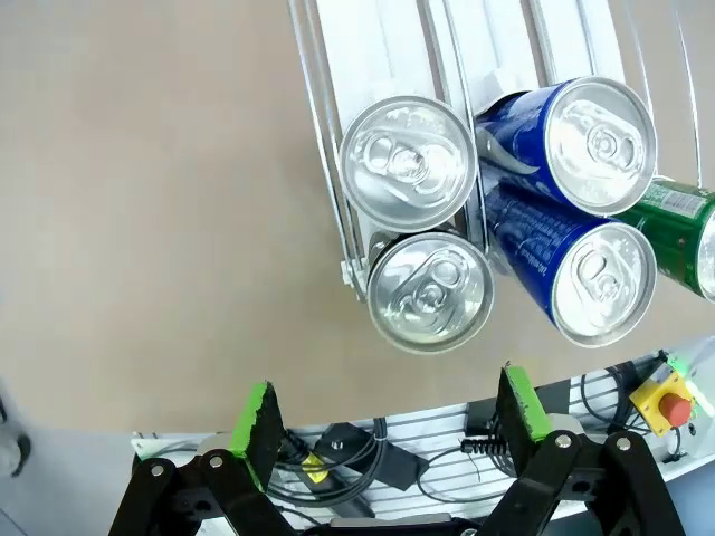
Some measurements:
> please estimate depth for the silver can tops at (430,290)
16.1 cm
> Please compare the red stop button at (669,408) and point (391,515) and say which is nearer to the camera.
The red stop button at (669,408)
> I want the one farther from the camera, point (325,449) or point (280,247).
Point (325,449)
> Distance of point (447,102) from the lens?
24.5 cm
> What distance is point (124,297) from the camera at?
30.9 cm
